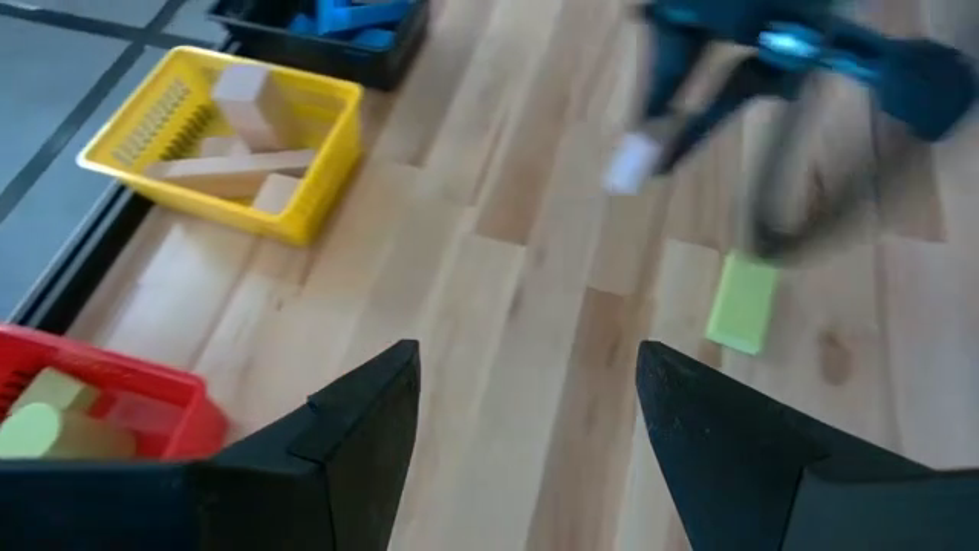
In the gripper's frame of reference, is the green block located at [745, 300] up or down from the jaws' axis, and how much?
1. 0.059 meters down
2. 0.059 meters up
1. 0.059 meters down

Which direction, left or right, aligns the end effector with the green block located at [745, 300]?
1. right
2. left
1. right

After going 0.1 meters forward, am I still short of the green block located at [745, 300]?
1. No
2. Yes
2. Yes

